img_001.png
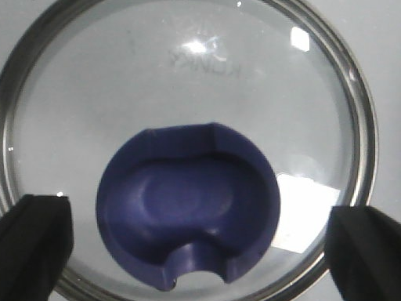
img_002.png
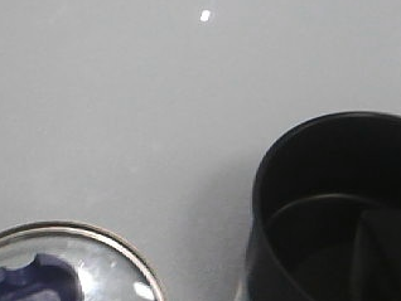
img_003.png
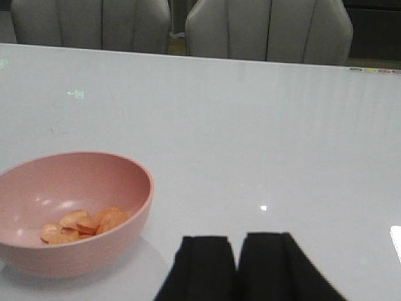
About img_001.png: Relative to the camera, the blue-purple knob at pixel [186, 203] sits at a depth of 5 inches.
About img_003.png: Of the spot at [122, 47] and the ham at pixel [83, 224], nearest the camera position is the ham at pixel [83, 224].
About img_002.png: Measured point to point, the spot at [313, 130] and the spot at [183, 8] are 11 inches apart.
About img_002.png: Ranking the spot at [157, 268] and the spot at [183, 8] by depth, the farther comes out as the spot at [183, 8].
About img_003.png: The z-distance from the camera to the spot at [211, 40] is 49 inches.
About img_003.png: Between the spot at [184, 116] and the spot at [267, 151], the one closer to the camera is the spot at [267, 151].
